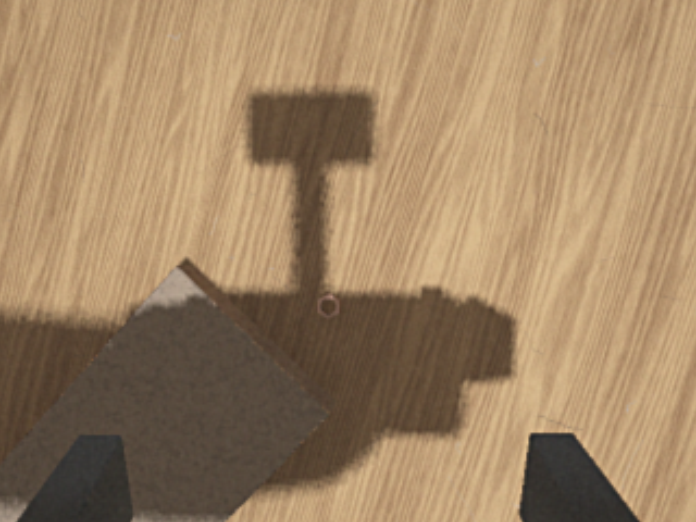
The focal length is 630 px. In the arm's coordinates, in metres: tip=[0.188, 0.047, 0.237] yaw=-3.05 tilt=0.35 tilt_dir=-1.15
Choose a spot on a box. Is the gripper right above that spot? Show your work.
Box: pixel (181, 440)
Where the gripper would land: (362, 367)
Offset right in the picture: about -0.075 m
Offset up in the picture: about -0.028 m
Picture right, in the arm's axes = (cos(yaw), sin(yaw)) = (cos(-3.05), sin(-3.05)) = (-0.996, -0.091)
Picture up, in the arm's axes = (-sin(yaw), cos(yaw)) = (0.091, -0.996)
Move = offset right * picture right + offset up * picture up = -0.075 * (-0.996, -0.091) + (-0.028) * (0.091, -0.996) = (0.072, 0.035) m
New position = tip + move = (0.188, 0.047) + (0.072, 0.035) = (0.260, 0.082) m
Length of the move = sqrt(0.072^2 + 0.035^2) = 0.080 m
Lined up (within 0.02 m)? 0.080 >= 0.02, so no
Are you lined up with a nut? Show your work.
Nut: pixel (322, 309)
Where the gripper would land: (362, 367)
Offset right in the picture: about -0.018 m
Offset up in the picture: about 0.026 m
Picture right, in the arm's axes = (cos(yaw), sin(yaw)) = (cos(-3.05), sin(-3.05)) = (-0.996, -0.091)
Picture up, in the arm's axes = (-sin(yaw), cos(yaw)) = (0.091, -0.996)
Move = offset right * picture right + offset up * picture up = -0.018 * (-0.996, -0.091) + 0.026 * (0.091, -0.996) = (0.020, -0.024) m
New position = tip + move = (0.188, 0.047) + (0.020, -0.024) = (0.208, 0.023) m
Length of the move = sqrt(0.020^2 + (-0.024)^2) = 0.031 m
Lined up (within 0.02 m)? 0.031 >= 0.02, so no
